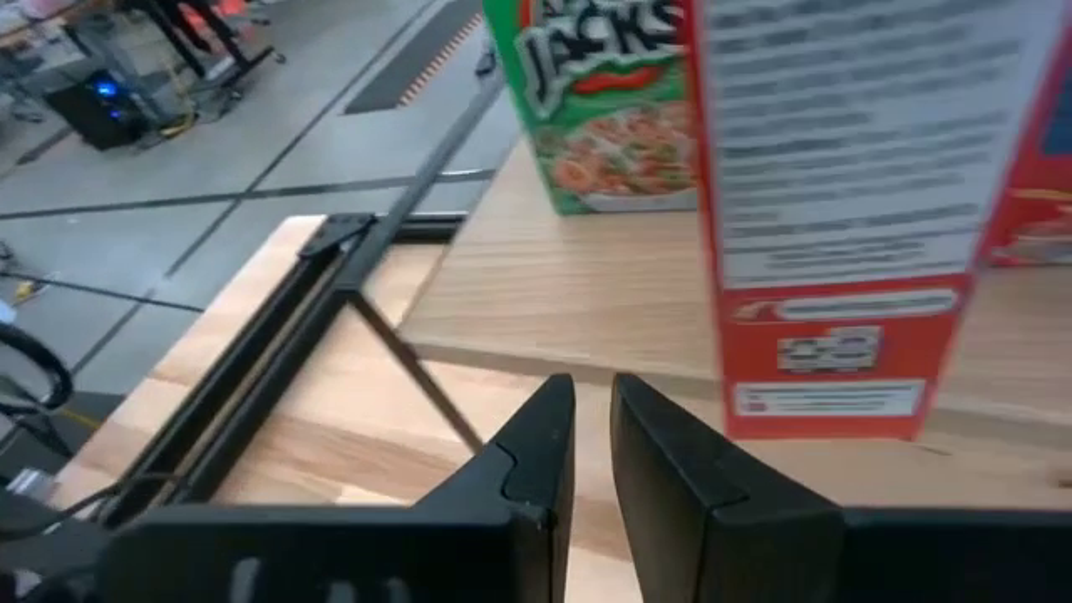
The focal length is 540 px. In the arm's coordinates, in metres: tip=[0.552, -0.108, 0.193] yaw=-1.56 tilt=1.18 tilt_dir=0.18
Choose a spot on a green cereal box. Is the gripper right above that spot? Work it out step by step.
Green cereal box: at (590, 51)
Where the gripper would land: (646, 494)
Error right in the image ≈ 0.014 m (measured parallel to the ground, though from here the point appears left of the landing spot)
Error up in the image ≈ 0.113 m
Image right, in the arm's axes = (cos(yaw), sin(yaw)) = (cos(-1.56), sin(-1.56)) = (0.011, -1.000)
Image up, in the arm's axes = (-sin(yaw), cos(yaw)) = (1.000, 0.011)
Move = error right × image right + error up × image up = 0.014 × (0.011, -1.000) + 0.113 × (1.000, 0.011) = (0.113, -0.013) m
New position = tip + move = (0.552, -0.108) + (0.113, -0.013) = (0.665, -0.121) m
Length of the move = √(0.113² + (-0.013)²) = 0.114 m
Lined up (within 0.02 m)? 0.114 ≥ 0.02, so no
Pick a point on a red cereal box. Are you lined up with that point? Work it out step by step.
Red cereal box: at (865, 97)
Where the gripper would land: (646, 494)
Error right in the image ≈ 0.054 m
Error up in the image ≈ 0.008 m
Image right, in the arm's axes = (cos(yaw), sin(yaw)) = (cos(-1.56), sin(-1.56)) = (0.011, -1.000)
Image up, in the arm's axes = (-sin(yaw), cos(yaw)) = (1.000, 0.011)
Move = error right × image right + error up × image up = 0.054 × (0.011, -1.000) + 0.008 × (1.000, 0.011) = (0.009, -0.054) m
New position = tip + move = (0.552, -0.108) + (0.009, -0.054) = (0.561, -0.162) m
Length of the move = √(0.009² + (-0.054)²) = 0.055 m
Lined up (within 0.02 m)? 0.055 ≥ 0.02, so no
